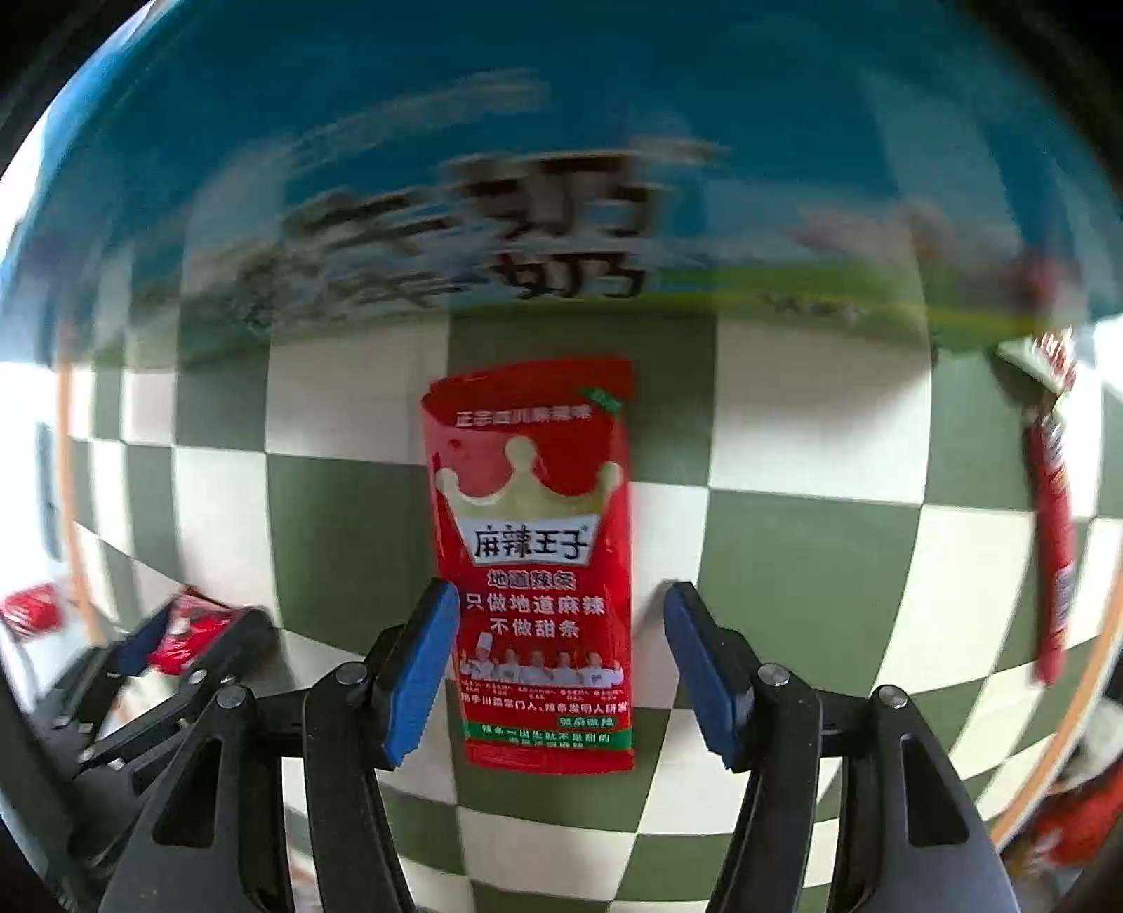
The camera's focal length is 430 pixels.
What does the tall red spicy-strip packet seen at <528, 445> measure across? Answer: 2.1 inches.
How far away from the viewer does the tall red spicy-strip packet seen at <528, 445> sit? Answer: 4.5 inches.
